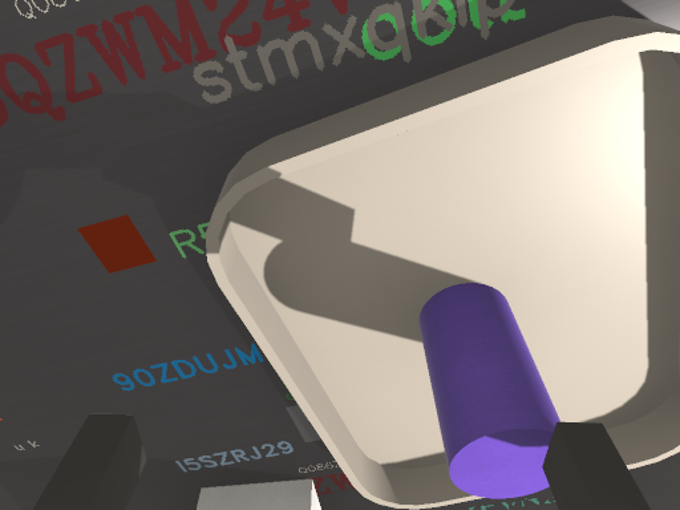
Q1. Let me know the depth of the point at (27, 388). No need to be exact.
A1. About 209 millimetres.

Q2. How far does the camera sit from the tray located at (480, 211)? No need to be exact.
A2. About 157 millimetres.

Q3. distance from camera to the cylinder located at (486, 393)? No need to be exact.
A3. About 135 millimetres.

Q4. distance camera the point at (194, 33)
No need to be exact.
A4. About 128 millimetres.

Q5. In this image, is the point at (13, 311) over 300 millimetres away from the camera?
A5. No.

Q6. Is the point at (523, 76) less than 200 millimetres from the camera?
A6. Yes.

